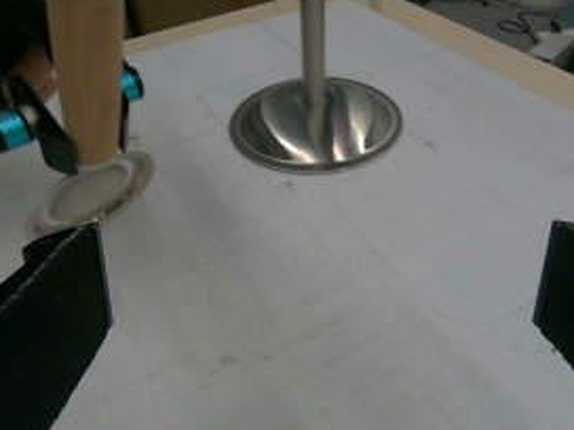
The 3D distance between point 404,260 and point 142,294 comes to 0.161 meters.
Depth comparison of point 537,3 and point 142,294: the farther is point 537,3.
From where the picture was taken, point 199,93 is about 0.451 meters away.
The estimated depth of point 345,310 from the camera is 0.258 meters.
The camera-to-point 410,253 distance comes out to 0.286 meters.
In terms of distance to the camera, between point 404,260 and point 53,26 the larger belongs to point 404,260.
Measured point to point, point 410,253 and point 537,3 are 2.343 meters apart.
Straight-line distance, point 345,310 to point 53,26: 0.194 meters.
